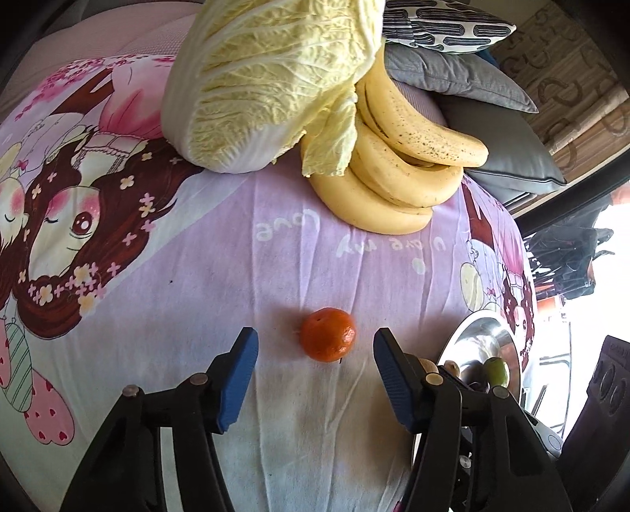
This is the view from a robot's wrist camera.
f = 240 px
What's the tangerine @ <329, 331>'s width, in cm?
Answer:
Probably around 3.6 centimeters.
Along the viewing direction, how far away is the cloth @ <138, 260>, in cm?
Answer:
It's 13.0 centimeters away.
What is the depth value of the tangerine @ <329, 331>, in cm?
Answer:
I'd say 14.2 centimeters.
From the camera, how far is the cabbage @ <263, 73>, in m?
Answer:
Depth: 0.078 meters.
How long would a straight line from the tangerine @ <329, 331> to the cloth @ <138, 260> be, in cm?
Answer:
Looks like 13.4 centimeters.
